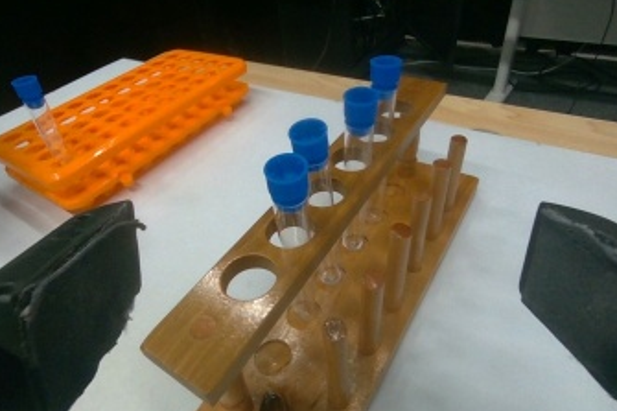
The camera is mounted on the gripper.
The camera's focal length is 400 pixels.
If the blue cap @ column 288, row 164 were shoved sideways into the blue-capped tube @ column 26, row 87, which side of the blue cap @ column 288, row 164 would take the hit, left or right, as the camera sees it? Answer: left
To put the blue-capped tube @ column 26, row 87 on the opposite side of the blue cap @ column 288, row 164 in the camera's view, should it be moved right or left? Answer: right
